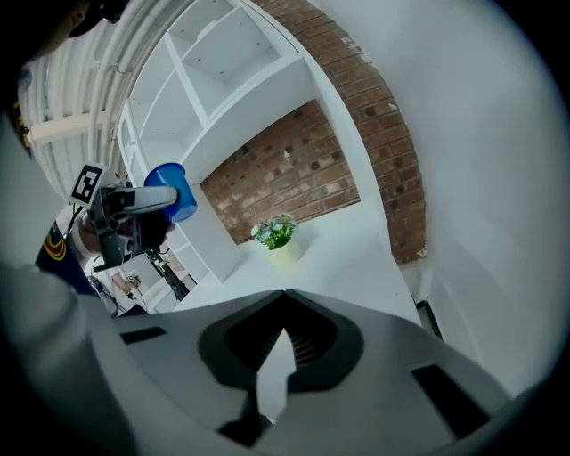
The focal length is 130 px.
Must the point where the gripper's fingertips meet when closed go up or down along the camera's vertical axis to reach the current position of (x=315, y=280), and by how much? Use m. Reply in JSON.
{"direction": "down", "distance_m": 0.110}

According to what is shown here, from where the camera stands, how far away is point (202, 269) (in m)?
0.79

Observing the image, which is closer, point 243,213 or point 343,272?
point 343,272

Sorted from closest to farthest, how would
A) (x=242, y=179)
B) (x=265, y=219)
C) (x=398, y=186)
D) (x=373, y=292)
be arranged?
(x=373, y=292)
(x=398, y=186)
(x=242, y=179)
(x=265, y=219)

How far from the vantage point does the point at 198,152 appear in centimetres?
37.0

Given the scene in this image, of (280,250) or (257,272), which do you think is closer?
(280,250)

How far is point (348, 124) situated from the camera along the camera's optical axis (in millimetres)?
214

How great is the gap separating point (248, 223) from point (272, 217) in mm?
169

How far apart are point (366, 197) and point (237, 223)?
28.81 inches

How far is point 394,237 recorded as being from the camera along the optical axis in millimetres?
588

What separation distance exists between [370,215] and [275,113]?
0.47 m

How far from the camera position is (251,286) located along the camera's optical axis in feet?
1.61

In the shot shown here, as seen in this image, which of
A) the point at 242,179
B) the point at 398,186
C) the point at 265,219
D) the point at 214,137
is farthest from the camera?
the point at 265,219

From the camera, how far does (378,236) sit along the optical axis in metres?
0.38

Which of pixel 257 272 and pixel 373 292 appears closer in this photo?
pixel 373 292

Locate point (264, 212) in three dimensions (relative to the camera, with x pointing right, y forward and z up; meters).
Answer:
(-0.113, 0.740, 0.071)

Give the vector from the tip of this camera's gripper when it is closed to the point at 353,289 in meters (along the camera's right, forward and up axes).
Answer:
(0.169, 0.176, -0.102)

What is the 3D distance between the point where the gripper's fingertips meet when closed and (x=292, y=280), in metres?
0.34

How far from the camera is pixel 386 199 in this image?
529 millimetres

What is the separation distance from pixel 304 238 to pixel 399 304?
0.45m

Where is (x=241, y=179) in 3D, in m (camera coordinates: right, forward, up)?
(-0.235, 0.687, 0.247)

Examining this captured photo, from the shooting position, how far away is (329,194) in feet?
1.97

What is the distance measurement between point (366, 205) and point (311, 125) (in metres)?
0.40

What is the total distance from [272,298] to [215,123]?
1.348 feet

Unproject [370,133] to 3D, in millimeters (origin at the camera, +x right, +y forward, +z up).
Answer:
(351, 431, 377)

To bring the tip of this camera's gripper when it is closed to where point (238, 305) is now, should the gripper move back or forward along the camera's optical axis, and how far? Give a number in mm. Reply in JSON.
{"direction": "back", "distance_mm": 30}

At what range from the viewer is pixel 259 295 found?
0.10 meters
